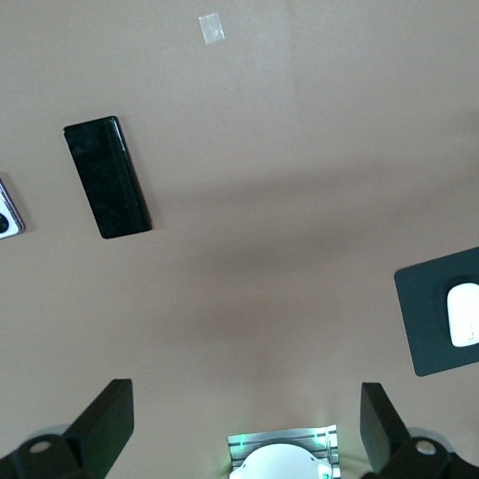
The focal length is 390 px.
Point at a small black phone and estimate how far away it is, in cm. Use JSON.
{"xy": [97, 145], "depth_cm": 50.1}
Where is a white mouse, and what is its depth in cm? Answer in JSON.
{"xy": [467, 309], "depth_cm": 57.8}
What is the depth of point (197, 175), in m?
0.52
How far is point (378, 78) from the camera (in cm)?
48.4
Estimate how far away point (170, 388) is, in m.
0.64
